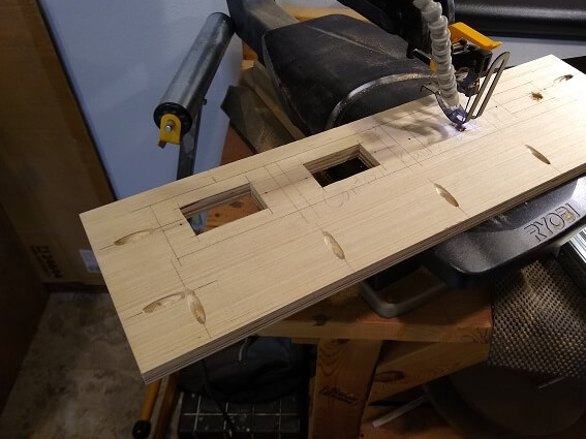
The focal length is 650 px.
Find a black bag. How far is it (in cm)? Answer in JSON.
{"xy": [249, 371], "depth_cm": 140.8}
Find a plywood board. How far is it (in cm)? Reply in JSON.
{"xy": [346, 213], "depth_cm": 76.2}
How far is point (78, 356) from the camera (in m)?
1.680
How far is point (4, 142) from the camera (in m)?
1.385
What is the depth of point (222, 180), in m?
0.804
